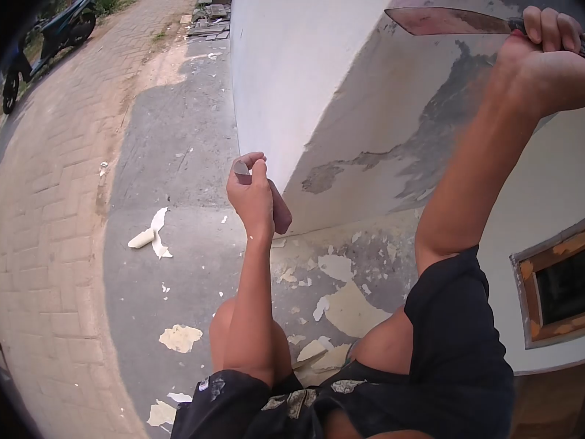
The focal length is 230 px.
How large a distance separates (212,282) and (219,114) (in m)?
0.79

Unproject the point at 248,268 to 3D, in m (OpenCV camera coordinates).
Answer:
(-0.060, 0.066, 0.298)

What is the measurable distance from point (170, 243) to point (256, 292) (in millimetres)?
513

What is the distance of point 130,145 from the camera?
32.17 inches

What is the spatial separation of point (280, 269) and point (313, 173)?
1.344 feet

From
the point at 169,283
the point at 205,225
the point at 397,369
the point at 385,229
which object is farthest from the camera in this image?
the point at 385,229

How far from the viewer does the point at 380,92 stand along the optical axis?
9.25 inches

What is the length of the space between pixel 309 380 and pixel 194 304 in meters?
0.43

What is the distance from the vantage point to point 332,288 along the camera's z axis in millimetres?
716

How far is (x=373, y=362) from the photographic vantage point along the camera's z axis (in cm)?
35.1

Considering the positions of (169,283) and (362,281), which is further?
(362,281)

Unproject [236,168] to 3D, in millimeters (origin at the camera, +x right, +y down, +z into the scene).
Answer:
(-78, -71, 300)

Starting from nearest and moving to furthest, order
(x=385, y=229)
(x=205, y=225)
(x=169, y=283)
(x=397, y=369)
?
(x=397, y=369)
(x=169, y=283)
(x=205, y=225)
(x=385, y=229)

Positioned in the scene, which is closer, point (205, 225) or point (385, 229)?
point (205, 225)

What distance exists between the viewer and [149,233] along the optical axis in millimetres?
649

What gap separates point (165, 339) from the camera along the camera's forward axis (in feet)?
1.76

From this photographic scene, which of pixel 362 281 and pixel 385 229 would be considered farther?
pixel 385 229

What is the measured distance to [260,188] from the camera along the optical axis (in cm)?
29.0

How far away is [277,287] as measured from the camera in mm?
697

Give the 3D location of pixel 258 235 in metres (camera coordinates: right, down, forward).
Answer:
(-0.045, 0.020, 0.295)

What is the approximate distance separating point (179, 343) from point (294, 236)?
1.699 feet

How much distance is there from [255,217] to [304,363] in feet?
1.75

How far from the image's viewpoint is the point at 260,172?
0.984 feet
